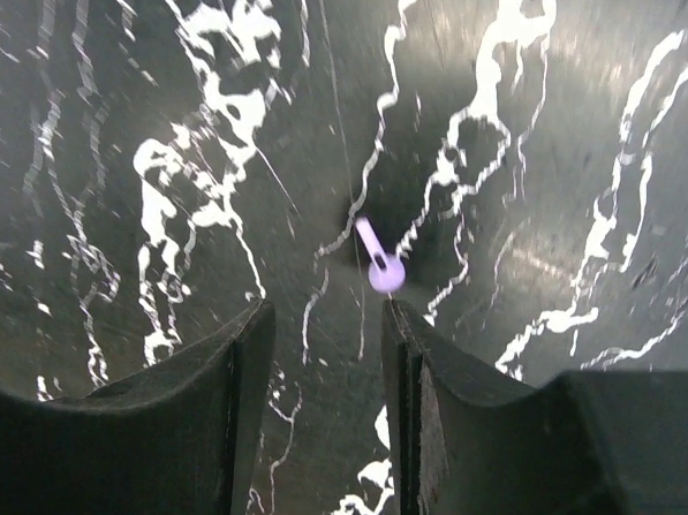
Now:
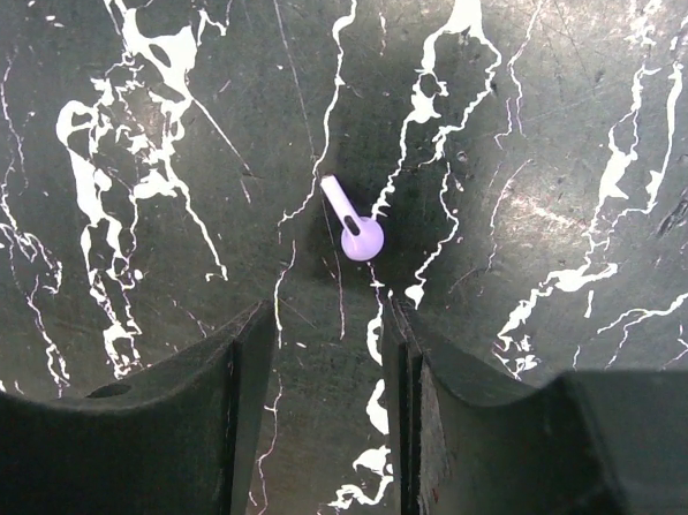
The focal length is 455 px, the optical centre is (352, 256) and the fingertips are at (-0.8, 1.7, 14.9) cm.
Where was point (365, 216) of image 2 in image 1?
[391, 254]
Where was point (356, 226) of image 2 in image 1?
[383, 261]
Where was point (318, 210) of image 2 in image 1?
[351, 246]
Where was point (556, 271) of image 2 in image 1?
[547, 311]
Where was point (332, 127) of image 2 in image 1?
[370, 181]
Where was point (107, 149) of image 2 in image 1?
[177, 182]
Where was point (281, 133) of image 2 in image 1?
[327, 181]
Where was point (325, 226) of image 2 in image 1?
[355, 260]
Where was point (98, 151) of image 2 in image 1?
[170, 184]
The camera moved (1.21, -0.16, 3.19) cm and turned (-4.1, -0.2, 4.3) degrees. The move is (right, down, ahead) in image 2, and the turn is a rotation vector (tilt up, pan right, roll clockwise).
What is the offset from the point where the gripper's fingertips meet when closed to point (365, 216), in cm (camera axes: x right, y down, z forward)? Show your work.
In image 1: (391, 254)
Lens distortion: small
With the camera's turn undone = (391, 254) rotated by (4.1, 0.2, -4.3) degrees = (391, 218)
Disparity in x = 391 − 365 = 26 px
Pixels from centre = 391 − 352 = 39 px
Depth = (focal length × move right − pixels from centre × move ahead) ÷ disparity = (455 × 1.21 − 39 × 3.19) ÷ 26 = (550.55 − 124.41) ÷ 26 = 426.14 ÷ 26 = 16.4 cm
Right of the camera = (x − centre x) × depth ÷ focal length = (365 − 352) × 16.4 ÷ 455 = 0.5 cm
Down from the camera = (y − centre y) × depth ÷ focal length = (216 − 256) × 16.4 ÷ 455 = -1.4 cm
Offset = (right, down, depth) − fingertips = (0.5, -1.4, 16.4) − (-0.8, 1.7, 14.9) = (1.3, -3.1, 1.5) cm
Would the fingertips close on that exact spot? no
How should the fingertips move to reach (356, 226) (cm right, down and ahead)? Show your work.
In image 1: (383, 261)
Lens distortion: small
With the camera's turn undone = (383, 261) rotated by (4.1, 0.2, -4.3) degrees = (384, 226)
Disparity in x = 384 − 356 = 28 px
Pixels from centre = 384 − 352 = 32 px
Depth = (focal length × move right − pixels from centre × move ahead) ÷ disparity = (455 × 1.21 − 32 × 3.19) ÷ 28 = (550.55 − 102.08) ÷ 28 = 448.47 ÷ 28 = 16.0 cm
Right of the camera = (x − centre x) × depth ÷ focal length = (356 − 352) × 16.0 ÷ 455 = 0.1 cm
Down from the camera = (y − centre y) × depth ÷ focal length = (226 − 256) × 16.0 ÷ 455 = -1.1 cm
Offset = (right, down, depth) − fingertips = (0.1, -1.1, 16.0) − (-0.8, 1.7, 14.9) = (0.9, -2.8, 1.1) cm
Would the fingertips close on that exact spot? no
